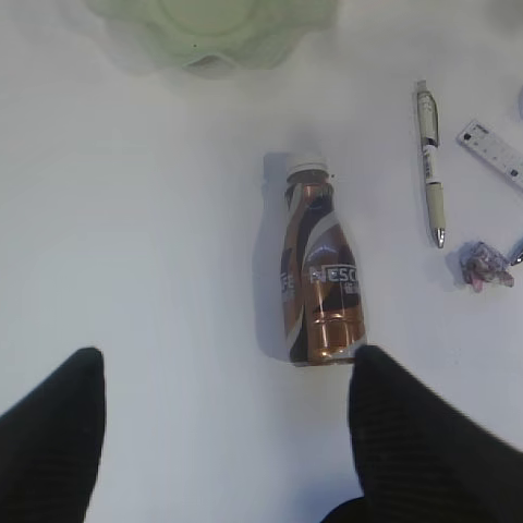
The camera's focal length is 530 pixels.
Q1. Tell me the up/down offset of the plate at (217, 26) relative to the end effector's line of sight in the wrist image.
A1. Shift 81 millimetres up to line up.

Q2. Measure the gap from the fingertips to the coffee at (315, 274).
A2. Distance is 273 millimetres.

Q3. Relative to my fingertips, how far to the side is the plate at (217, 26)?
A3. That's 6 millimetres to the left.

Q4. How far forward along the tool axis does the plate at (217, 26) sit relative to the gripper's fingertips?
A4. The plate at (217, 26) is 413 millimetres ahead.

